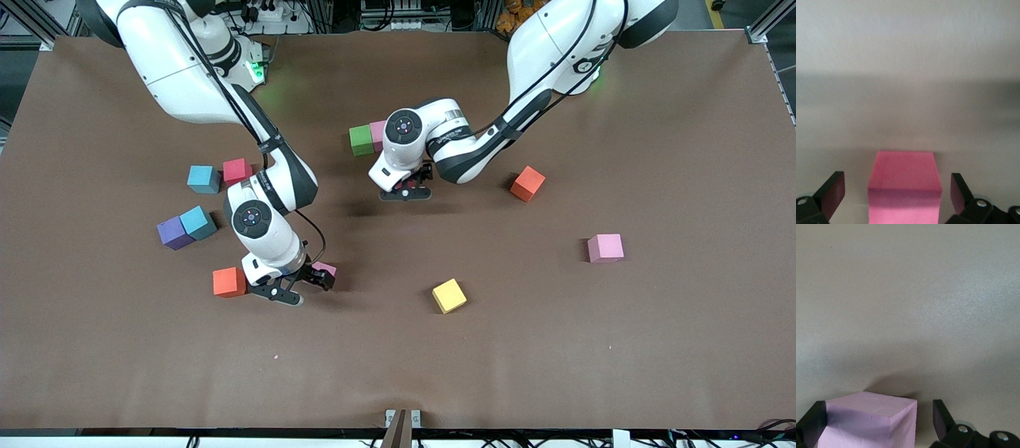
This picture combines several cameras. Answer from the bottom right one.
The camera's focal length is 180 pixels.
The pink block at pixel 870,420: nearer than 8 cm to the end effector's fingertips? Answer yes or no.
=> Yes.
